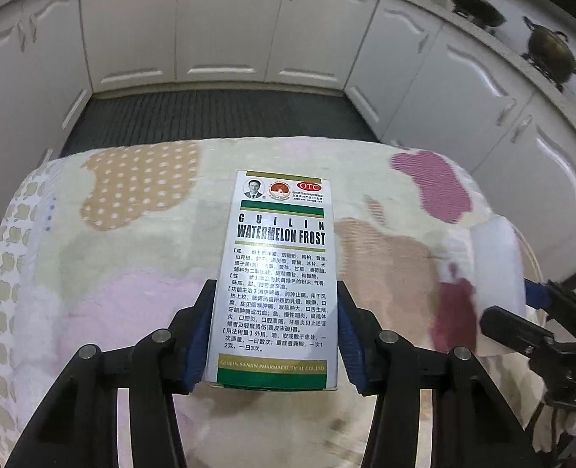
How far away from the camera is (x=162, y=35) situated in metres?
0.802

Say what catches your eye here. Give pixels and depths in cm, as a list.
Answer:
- Guilin Watermelon Frost box [278, 278]: 10.5 cm

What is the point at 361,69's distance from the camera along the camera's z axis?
44.30 inches

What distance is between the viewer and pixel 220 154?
0.718 ft

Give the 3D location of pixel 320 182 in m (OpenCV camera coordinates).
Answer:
(0.017, -0.027, 0.134)

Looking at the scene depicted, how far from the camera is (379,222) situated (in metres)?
0.223

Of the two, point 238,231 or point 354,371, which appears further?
point 238,231

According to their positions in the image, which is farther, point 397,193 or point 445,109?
point 445,109

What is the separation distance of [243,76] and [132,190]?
121.3cm

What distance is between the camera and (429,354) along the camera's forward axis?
0.241ft

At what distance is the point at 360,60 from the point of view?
1109mm

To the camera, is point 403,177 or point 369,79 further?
point 369,79

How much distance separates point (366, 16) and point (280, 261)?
1.401m

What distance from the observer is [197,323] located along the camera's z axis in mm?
84

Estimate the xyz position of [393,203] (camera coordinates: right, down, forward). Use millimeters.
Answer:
(104, -29, 241)

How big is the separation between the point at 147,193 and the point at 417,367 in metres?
0.206

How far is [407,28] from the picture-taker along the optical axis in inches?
29.44

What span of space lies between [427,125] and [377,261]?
0.886 m
